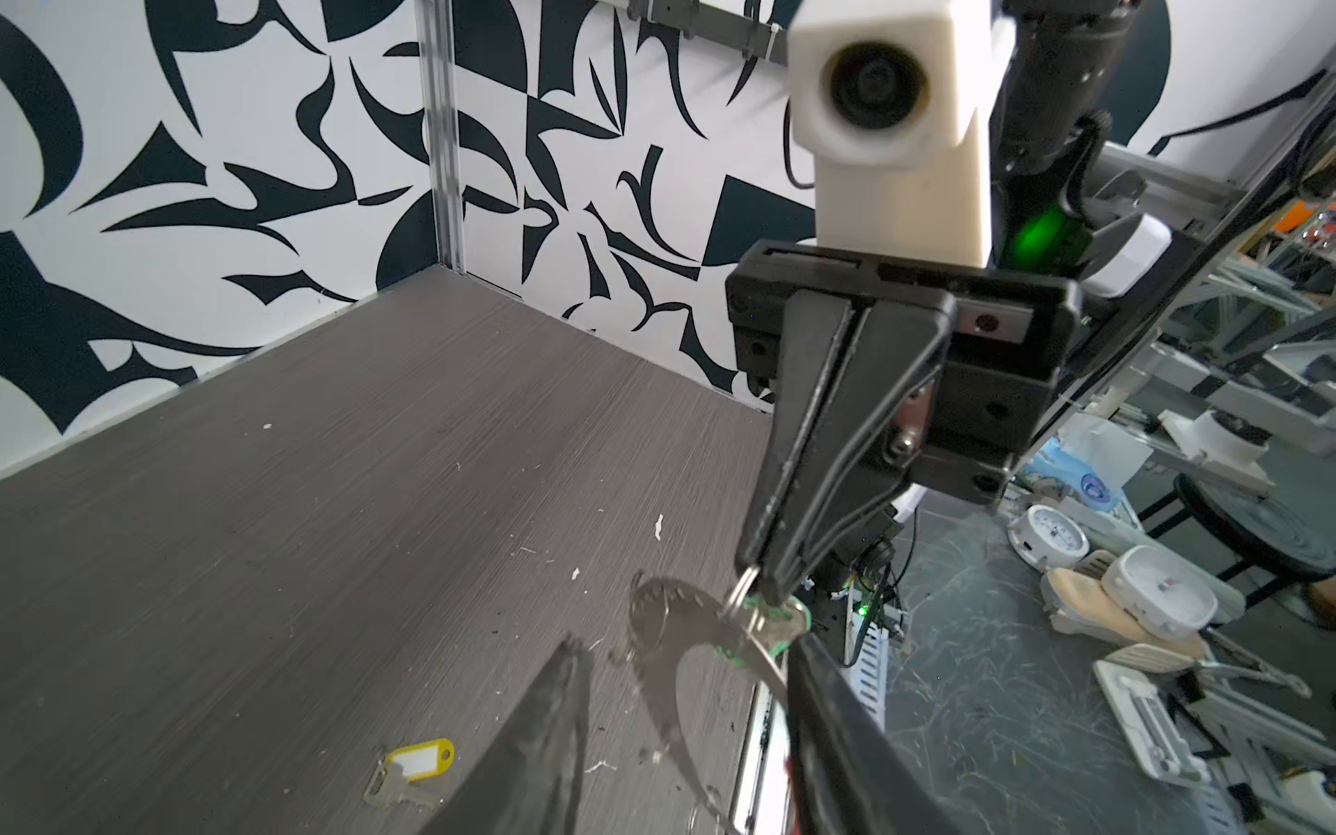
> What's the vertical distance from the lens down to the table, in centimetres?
It's 46.4 cm up.
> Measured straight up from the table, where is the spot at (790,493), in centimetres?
Its height is 38.0 cm.
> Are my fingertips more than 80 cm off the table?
No.
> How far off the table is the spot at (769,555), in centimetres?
It's 37.3 cm up.
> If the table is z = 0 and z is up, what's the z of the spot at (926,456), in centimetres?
Its height is 37.0 cm.
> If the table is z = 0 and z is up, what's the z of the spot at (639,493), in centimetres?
It's 0.0 cm up.
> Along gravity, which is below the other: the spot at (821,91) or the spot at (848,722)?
It's the spot at (848,722).
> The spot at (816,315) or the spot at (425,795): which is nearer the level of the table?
It's the spot at (425,795).
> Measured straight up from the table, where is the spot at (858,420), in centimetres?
It's 39.5 cm up.
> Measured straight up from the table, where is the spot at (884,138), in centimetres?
It's 44.9 cm up.
